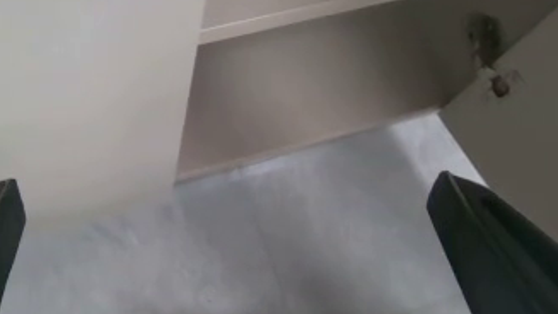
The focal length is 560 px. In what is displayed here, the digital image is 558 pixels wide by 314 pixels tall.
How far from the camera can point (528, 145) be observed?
689mm

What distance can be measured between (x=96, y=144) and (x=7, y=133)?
0.311 feet

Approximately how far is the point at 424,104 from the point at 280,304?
33.4 cm

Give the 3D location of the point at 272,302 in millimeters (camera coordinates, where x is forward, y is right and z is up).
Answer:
(770, -11, -204)

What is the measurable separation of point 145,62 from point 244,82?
0.354 metres

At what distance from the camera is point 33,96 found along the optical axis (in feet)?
1.201

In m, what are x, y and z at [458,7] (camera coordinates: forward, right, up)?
(0.743, 0.212, 0.179)

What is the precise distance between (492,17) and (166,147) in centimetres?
40.4

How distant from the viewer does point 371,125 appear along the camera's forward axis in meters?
0.768

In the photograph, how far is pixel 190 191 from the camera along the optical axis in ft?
2.564

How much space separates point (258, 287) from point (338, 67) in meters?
0.318

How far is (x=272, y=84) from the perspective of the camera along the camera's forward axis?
0.745 m

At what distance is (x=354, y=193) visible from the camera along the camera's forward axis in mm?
853

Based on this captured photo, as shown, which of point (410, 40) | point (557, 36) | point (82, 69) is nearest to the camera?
point (82, 69)

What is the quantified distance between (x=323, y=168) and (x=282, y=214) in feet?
0.316

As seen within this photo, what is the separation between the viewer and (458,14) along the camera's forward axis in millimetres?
743

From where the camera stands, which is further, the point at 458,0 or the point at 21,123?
the point at 458,0

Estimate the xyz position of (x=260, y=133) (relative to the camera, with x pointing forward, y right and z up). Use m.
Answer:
(0.722, -0.027, 0.028)

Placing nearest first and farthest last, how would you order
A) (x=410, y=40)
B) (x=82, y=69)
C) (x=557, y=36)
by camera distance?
(x=82, y=69), (x=557, y=36), (x=410, y=40)

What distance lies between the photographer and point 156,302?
2.377 feet

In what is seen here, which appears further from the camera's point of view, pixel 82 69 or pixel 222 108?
pixel 222 108

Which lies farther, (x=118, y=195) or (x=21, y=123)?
(x=118, y=195)

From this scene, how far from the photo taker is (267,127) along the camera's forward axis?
0.728m
